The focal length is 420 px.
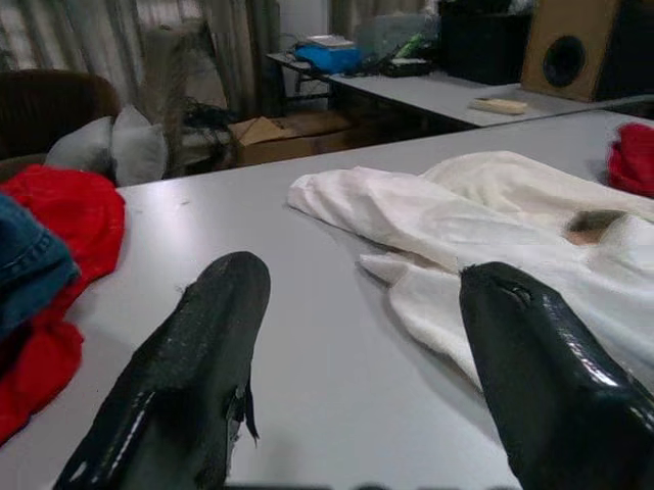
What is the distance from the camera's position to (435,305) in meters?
0.317

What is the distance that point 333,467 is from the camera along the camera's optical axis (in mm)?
231

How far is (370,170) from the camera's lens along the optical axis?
0.514 metres

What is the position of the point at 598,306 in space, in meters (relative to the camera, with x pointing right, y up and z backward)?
(0.182, -0.041, -0.278)

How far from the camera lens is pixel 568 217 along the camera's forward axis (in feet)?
1.416

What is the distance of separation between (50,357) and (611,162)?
2.162 ft

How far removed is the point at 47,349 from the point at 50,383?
0.088 ft

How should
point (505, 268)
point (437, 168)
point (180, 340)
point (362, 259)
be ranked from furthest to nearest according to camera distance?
point (437, 168) → point (362, 259) → point (505, 268) → point (180, 340)

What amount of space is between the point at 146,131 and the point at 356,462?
1135 mm

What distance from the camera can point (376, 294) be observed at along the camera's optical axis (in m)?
0.361

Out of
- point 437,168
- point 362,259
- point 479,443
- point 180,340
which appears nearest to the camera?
point 180,340

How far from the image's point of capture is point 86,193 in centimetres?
47.6

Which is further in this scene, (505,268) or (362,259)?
(362,259)

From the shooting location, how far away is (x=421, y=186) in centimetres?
47.2

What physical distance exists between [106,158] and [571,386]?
1269 millimetres

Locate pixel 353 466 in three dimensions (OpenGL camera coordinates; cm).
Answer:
(1.4, -12.3, -23.1)

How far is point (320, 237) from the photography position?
0.449 metres

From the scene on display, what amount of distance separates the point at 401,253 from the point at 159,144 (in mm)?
961

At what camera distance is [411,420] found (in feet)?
0.834

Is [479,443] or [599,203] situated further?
[599,203]

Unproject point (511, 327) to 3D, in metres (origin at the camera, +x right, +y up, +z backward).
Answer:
(0.034, -0.015, -0.076)

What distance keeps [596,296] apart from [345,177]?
0.297 meters
